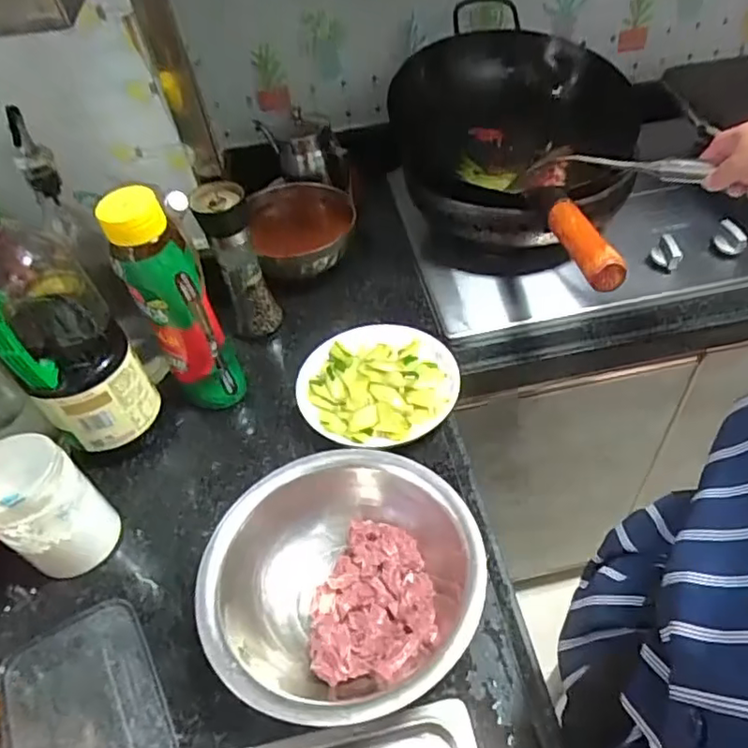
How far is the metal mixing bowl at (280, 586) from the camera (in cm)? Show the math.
Edge pixels: (196, 588), (487, 588)
Actual span ≈ 24.9 cm
Apparent span = 487 - 196 = 291 px
Focal length ≈ 600 px
Distance from the camera = focal length · actual span / apparent span = 600 · 24.9 / 291 = 51.3 cm
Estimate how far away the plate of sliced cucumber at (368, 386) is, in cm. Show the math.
Edge pixels: (295, 386), (460, 386)
Actual span ≈ 18.6 cm
Apparent span = 460 - 295 = 165 px
Distance from the camera = focal length · actual span / apparent span = 600 · 18.6 / 165 = 67.6 cm
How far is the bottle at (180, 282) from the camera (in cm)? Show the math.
Edge pixels: (114, 189), (236, 405)
Actual span ≈ 25.3 cm
Apparent span = √((236 - 114)² + (405 - 189)²) = 248 px
Distance from the camera = focal length · actual span / apparent span = 600 · 25.3 / 248 = 61.2 cm
